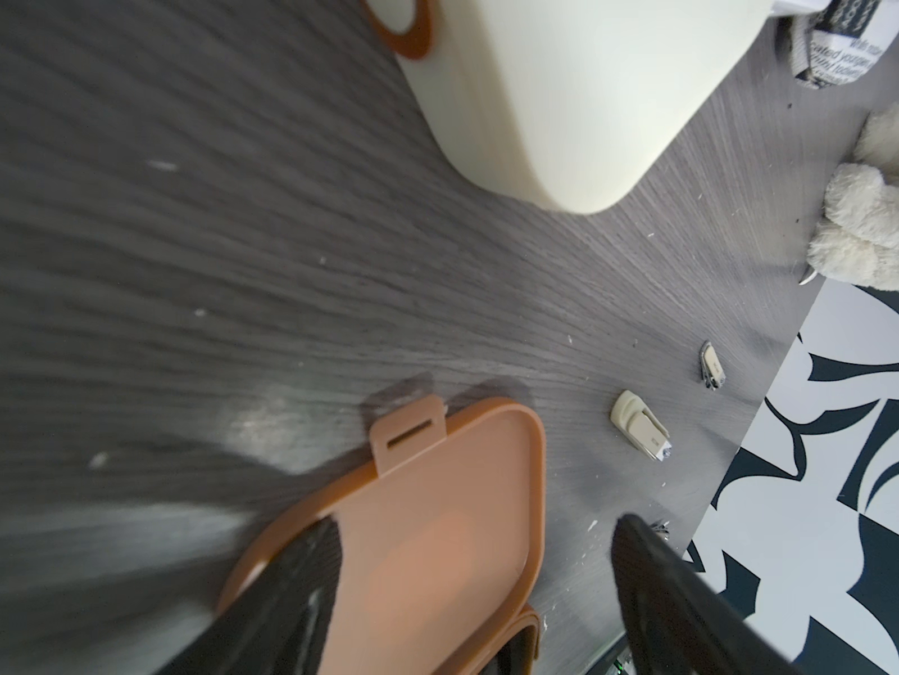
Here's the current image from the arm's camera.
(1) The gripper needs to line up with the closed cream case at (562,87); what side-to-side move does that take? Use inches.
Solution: 0.6 in right
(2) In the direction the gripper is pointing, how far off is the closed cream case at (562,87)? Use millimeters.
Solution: 8 mm
